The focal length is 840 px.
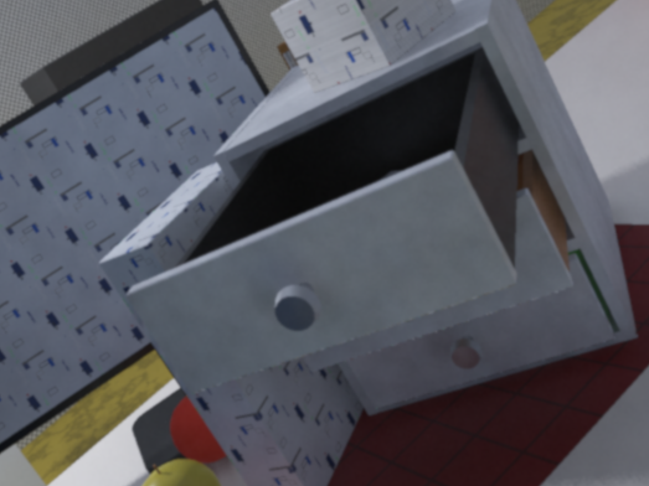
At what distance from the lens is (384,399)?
81.9 centimetres

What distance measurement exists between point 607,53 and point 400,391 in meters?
0.925

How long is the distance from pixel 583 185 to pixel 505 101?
0.163m

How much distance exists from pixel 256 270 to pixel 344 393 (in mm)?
359

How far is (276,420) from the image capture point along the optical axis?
740 millimetres

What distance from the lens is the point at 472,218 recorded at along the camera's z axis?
0.467m

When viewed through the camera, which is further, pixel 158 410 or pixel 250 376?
pixel 158 410

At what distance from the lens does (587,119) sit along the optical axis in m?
1.257

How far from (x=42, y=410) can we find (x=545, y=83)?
670 millimetres

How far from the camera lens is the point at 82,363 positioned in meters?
0.979

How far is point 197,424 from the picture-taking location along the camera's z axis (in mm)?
878

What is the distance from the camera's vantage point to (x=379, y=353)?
0.796m

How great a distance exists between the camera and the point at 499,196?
1.763 ft

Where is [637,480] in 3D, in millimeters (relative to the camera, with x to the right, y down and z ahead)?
(217, 165, 604)

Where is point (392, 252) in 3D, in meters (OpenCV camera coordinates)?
(0.039, 0.005, 0.487)

